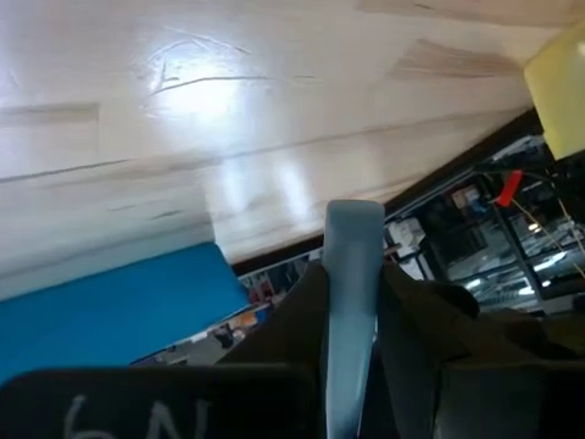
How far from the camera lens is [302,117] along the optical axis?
0.204 metres

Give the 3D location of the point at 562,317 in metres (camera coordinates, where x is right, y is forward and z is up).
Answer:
(0.108, 0.149, -0.039)

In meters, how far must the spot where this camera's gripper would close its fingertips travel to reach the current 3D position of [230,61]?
0.088

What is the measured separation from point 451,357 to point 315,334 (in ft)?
0.073

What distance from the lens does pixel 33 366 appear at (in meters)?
0.286

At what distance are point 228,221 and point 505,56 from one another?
238mm

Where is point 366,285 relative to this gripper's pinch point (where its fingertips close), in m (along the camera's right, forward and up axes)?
(0.001, -0.005, 0.000)

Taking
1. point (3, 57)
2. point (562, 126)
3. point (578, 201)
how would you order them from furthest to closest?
1. point (578, 201)
2. point (562, 126)
3. point (3, 57)

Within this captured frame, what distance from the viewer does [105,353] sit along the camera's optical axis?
305 mm

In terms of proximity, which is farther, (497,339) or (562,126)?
(562,126)

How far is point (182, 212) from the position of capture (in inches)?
10.72

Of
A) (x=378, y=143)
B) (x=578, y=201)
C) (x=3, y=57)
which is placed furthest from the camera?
(x=578, y=201)

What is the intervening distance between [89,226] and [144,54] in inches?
5.47

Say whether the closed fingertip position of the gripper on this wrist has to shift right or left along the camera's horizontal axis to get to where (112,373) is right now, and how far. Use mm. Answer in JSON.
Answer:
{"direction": "left", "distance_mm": 35}

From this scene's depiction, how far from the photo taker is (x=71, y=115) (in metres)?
0.134

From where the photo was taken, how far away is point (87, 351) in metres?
0.302

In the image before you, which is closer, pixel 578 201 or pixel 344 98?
pixel 344 98

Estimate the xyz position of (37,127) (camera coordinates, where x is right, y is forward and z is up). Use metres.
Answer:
(-0.082, 0.132, 0.030)

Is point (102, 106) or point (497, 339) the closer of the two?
point (497, 339)

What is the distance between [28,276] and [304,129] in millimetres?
203

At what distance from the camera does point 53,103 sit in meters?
0.125

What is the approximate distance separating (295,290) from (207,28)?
0.084 m

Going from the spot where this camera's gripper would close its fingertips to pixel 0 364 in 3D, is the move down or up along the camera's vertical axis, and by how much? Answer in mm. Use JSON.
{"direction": "down", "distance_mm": 80}

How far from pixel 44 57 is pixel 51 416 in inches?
4.01

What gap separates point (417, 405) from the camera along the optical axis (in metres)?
0.072

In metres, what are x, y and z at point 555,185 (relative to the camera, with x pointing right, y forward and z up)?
(0.273, 0.389, 0.035)

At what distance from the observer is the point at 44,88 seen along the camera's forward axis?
11.8cm
